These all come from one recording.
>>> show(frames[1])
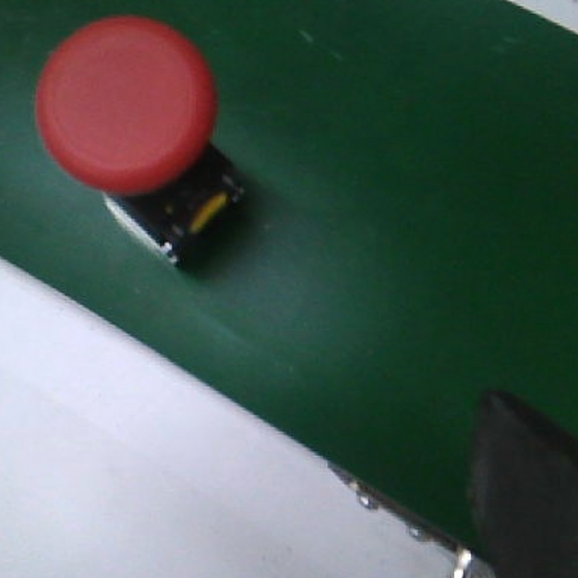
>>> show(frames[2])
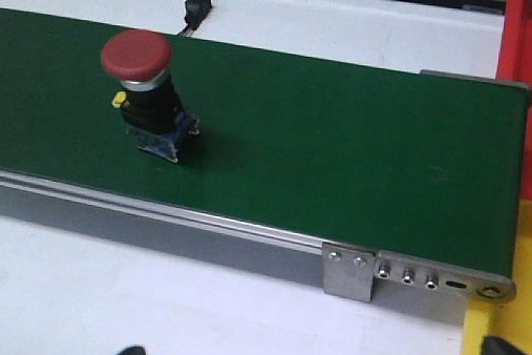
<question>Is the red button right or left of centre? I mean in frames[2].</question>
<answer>Left</answer>
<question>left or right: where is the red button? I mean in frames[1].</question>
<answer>Left</answer>
